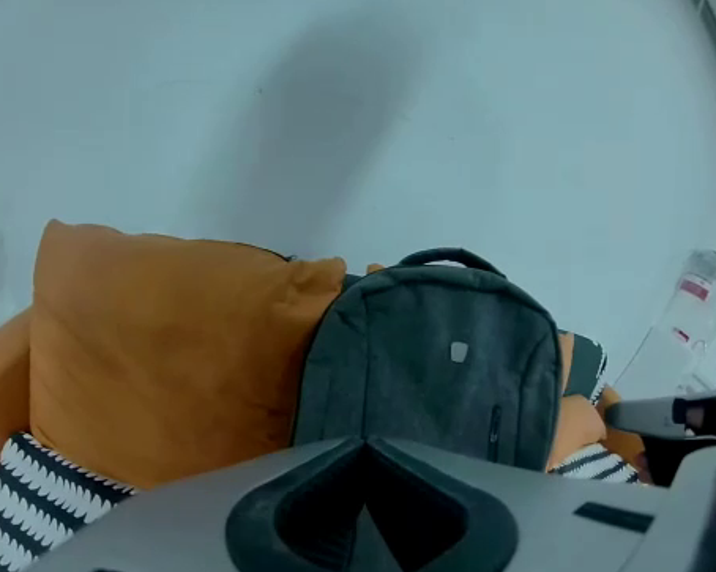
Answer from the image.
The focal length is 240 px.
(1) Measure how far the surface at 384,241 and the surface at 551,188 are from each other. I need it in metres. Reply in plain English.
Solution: The distance is about 0.395m.
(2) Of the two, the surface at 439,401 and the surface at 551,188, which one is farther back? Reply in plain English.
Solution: Looks like the surface at 551,188.
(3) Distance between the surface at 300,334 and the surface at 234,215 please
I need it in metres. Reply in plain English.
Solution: Approximately 0.249m.
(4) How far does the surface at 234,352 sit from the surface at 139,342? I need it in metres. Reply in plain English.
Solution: approx 0.122m
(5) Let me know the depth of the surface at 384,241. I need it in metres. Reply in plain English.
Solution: It's roughly 0.428m from the lens.
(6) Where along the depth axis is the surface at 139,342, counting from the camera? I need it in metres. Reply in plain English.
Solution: The camera is 0.218m from the surface at 139,342.
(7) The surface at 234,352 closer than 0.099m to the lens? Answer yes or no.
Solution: no
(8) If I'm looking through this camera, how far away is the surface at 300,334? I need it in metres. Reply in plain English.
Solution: The camera is 0.277m from the surface at 300,334.
